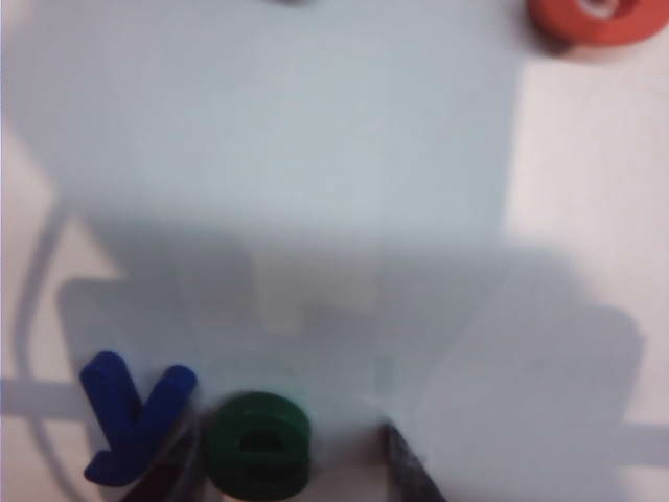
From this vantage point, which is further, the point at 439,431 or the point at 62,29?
the point at 439,431

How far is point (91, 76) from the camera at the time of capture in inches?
3.17

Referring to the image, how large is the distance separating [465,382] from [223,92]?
7.1cm

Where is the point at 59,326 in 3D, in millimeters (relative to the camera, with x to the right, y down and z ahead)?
(-58, 16, 99)

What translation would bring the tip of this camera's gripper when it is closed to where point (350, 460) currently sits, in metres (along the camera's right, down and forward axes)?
(0.011, 0.009, 0.009)

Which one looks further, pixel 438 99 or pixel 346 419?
pixel 346 419

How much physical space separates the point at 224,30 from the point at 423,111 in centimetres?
3.4

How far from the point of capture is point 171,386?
3.86 inches

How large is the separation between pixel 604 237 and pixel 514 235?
0.015 meters

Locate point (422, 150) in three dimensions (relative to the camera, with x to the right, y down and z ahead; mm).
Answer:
(14, -17, 80)

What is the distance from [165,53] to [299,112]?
0.024 metres

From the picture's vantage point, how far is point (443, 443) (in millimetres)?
101

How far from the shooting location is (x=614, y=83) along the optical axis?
74 mm

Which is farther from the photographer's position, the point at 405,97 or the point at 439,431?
the point at 439,431

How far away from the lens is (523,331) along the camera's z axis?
90mm

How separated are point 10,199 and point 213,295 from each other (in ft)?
0.136

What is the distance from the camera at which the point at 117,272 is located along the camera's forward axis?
93 millimetres

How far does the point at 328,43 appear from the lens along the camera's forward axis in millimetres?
76

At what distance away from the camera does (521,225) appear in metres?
0.083

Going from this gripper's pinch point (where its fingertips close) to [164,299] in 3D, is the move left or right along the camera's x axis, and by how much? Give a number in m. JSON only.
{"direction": "left", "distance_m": 0.026}

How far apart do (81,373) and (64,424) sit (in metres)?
0.018

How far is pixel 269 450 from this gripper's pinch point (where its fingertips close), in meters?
0.007

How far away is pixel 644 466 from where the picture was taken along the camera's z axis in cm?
9.9

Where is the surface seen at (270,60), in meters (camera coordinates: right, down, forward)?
(-0.011, -0.031, 0.077)

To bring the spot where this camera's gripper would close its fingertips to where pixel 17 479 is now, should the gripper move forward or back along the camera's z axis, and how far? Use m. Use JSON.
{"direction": "forward", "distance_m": 0.020}
